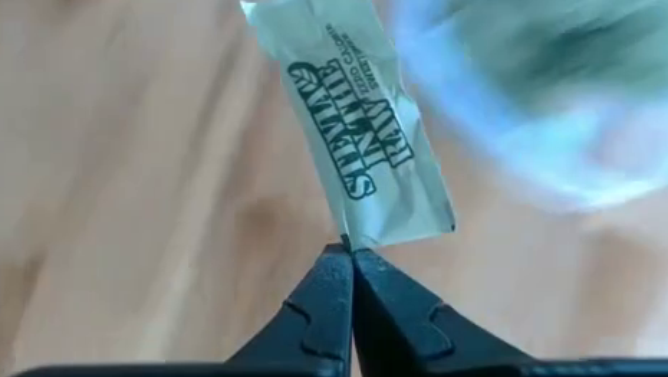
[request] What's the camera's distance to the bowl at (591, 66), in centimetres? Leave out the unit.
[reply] 17.2
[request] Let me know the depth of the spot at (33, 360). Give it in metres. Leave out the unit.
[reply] 0.139
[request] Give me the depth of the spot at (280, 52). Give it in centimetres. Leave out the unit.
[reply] 10.3
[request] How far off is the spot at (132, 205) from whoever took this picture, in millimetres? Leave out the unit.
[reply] 143
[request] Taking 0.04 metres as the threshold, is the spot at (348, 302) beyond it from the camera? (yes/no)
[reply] Yes.
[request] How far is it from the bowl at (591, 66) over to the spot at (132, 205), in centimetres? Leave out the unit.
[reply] 16.6
